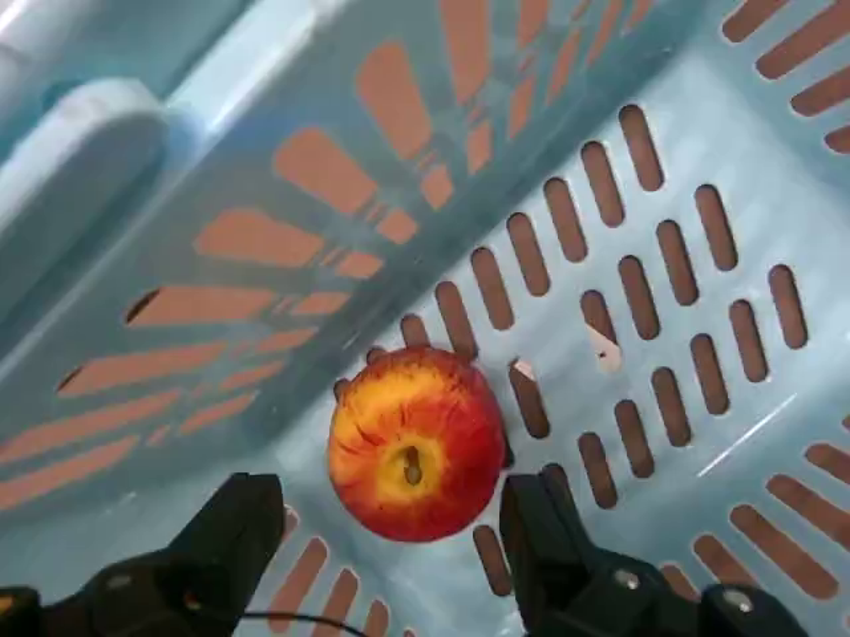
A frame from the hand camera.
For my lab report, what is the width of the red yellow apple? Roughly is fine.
6 centimeters
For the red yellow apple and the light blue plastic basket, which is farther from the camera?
the light blue plastic basket
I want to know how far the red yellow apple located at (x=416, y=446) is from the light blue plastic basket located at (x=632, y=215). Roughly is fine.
14 centimeters
